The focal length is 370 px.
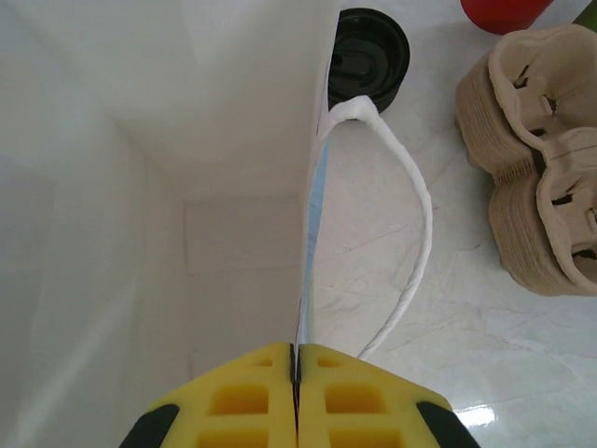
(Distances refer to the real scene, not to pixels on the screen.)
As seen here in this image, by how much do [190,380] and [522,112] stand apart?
368mm

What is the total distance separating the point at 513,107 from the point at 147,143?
26.5 centimetres

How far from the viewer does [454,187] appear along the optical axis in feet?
1.20

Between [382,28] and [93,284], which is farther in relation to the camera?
[382,28]

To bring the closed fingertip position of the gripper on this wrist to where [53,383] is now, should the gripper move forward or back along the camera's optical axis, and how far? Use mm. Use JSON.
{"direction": "forward", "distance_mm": 83}

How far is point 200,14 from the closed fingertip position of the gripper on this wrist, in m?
0.15

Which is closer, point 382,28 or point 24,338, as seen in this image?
point 24,338

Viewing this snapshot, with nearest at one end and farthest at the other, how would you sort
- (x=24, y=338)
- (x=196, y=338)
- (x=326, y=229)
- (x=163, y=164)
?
(x=24, y=338), (x=163, y=164), (x=196, y=338), (x=326, y=229)

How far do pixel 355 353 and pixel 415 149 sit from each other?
0.685 ft

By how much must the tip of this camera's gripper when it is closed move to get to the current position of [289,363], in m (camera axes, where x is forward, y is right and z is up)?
(-0.015, -0.002, 0.006)

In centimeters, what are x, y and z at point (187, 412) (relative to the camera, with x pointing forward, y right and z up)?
(6.0, -1.7, -3.1)

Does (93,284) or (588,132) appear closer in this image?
(93,284)

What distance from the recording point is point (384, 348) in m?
0.34

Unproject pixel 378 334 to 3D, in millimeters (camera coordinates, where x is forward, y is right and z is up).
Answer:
(334, 78, -100)

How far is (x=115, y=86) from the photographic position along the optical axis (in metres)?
0.20

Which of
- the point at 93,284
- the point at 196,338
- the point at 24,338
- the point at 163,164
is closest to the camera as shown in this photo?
the point at 24,338

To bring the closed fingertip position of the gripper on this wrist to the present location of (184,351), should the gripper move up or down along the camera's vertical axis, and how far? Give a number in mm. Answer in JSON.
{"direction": "down", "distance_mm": 72}

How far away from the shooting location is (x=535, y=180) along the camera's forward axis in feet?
0.91

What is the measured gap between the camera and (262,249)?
0.34 m

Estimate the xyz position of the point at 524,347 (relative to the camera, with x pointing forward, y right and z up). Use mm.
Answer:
(342, 218, -115)

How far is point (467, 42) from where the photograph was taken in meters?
0.40

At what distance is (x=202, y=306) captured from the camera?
32.7 cm

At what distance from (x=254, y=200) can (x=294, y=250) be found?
60 millimetres

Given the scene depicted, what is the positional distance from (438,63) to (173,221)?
0.32 meters

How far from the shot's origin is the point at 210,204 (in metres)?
0.34

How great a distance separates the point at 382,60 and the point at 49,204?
297 millimetres

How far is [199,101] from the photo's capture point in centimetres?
21.6
